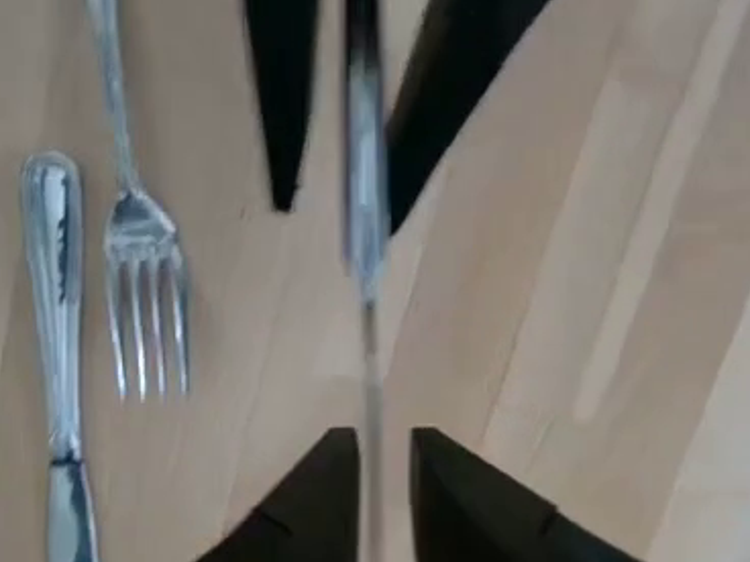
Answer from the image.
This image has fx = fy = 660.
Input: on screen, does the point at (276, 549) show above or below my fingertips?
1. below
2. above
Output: 1
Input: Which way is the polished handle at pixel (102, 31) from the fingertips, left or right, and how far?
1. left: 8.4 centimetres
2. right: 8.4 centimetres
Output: 1
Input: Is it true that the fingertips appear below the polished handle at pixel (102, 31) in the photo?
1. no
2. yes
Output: 2
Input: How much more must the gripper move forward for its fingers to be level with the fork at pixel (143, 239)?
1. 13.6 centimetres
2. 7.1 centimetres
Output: 1
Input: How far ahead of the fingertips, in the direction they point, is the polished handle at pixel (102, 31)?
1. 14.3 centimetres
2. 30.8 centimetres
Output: 1
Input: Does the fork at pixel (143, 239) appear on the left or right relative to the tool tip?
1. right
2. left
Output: 2
